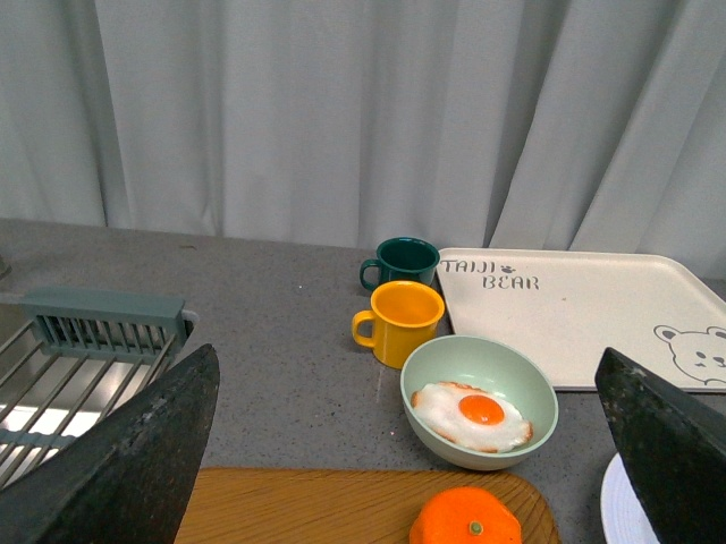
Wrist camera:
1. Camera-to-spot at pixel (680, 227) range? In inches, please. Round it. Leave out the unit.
26
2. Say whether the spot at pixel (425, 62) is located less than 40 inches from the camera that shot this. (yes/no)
Yes
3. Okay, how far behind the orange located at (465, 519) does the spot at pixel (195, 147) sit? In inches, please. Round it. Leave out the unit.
14
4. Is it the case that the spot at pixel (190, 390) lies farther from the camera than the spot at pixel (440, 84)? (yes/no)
No
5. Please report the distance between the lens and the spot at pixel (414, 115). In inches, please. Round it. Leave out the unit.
23
